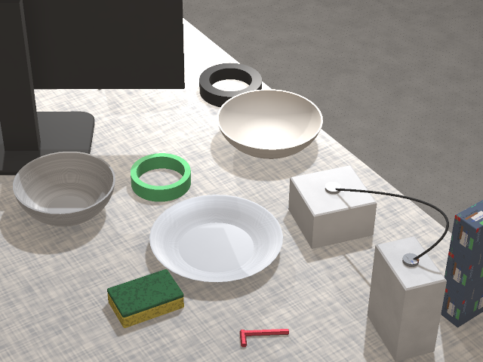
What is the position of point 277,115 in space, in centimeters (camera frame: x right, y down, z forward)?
(6.1, -11.1, 182.1)

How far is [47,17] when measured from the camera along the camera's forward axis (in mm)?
1622

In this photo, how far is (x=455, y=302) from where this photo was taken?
1.434 meters

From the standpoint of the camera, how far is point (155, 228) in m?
1.571

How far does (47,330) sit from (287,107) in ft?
1.981

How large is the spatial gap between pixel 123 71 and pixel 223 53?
1.191ft

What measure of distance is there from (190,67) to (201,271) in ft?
1.828

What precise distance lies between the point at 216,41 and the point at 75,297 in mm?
1931

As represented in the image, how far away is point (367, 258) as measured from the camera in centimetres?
156.0

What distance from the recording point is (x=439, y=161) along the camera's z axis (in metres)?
2.844

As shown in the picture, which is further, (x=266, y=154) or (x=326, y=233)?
(x=266, y=154)

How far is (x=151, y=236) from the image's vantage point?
61.24 inches

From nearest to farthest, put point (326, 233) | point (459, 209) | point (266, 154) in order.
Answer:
point (326, 233)
point (266, 154)
point (459, 209)

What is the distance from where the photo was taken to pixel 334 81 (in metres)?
3.150

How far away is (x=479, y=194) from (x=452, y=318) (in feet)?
4.373

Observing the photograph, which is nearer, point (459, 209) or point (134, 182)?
point (134, 182)

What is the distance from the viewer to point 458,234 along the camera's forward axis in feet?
4.510

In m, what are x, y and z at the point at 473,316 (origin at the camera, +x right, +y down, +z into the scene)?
(0.317, 0.185, 1.463)

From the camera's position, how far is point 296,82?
10.307ft

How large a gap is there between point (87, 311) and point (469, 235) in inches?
20.61

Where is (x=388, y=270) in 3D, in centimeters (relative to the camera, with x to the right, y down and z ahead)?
(18.6, 11.4, 136.1)

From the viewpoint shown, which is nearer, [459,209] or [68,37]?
[68,37]

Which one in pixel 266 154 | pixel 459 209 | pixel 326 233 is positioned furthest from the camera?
pixel 459 209
